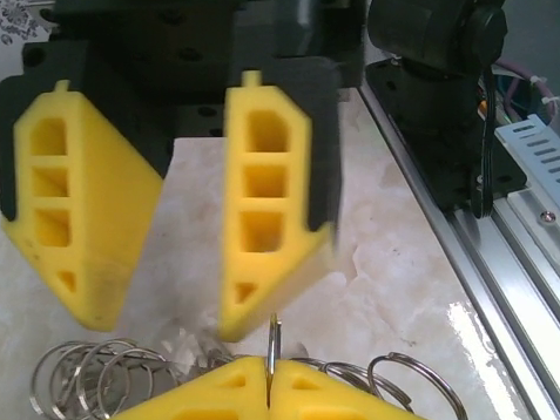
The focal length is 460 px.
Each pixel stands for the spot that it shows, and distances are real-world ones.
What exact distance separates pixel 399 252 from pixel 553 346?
4.43 inches

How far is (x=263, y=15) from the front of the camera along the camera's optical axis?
4.39 inches

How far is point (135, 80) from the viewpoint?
0.480ft

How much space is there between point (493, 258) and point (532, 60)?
23.9 centimetres

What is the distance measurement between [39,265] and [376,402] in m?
0.092

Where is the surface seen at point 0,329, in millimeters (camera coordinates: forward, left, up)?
(361, 225, -96)

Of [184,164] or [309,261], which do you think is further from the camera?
[184,164]

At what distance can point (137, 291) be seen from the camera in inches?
14.28

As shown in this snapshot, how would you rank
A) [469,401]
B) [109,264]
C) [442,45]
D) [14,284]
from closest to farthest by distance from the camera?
[109,264] → [469,401] → [442,45] → [14,284]

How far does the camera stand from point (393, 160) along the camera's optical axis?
1.329 feet

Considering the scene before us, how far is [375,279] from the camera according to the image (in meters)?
0.335

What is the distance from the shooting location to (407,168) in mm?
396

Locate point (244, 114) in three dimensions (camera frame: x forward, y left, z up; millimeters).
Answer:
(108, 8, 22)

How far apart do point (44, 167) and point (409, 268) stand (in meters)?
0.273

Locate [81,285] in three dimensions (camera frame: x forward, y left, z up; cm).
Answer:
(11.6, 5.1, -1.9)

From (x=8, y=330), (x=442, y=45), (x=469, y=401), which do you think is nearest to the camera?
(x=469, y=401)

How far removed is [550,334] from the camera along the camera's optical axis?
0.953 ft

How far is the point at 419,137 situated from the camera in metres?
0.403

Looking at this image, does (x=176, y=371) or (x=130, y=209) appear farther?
(x=176, y=371)

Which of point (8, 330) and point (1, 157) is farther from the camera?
point (8, 330)

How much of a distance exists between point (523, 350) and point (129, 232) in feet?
0.848

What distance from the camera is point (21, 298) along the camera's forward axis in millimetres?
378

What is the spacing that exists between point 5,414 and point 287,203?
1.051ft
